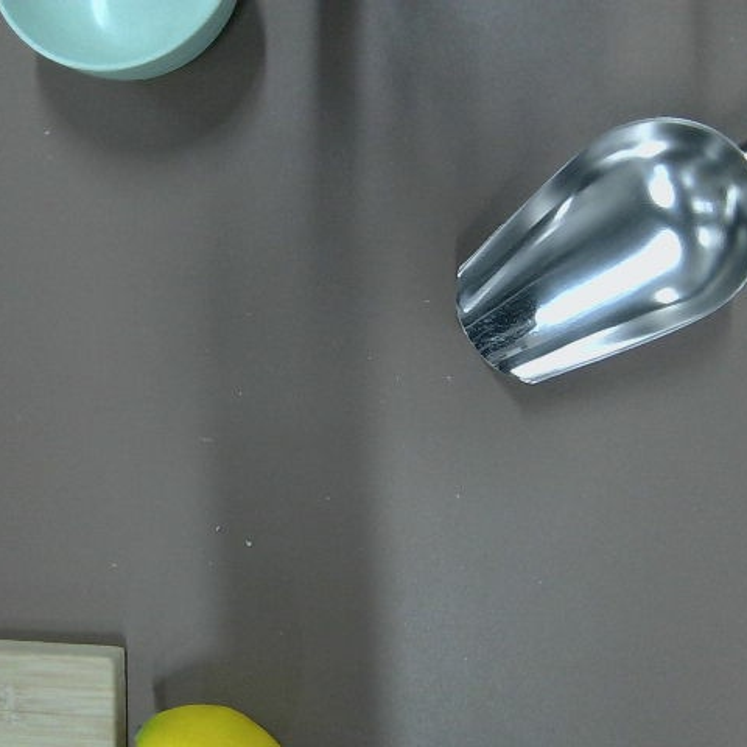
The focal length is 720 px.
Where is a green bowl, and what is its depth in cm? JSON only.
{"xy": [126, 39], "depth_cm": 40.2}
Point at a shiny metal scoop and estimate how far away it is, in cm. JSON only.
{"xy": [645, 234], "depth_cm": 34.6}
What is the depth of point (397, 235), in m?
0.390
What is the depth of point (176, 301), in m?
0.406
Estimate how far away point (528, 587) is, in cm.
38.0
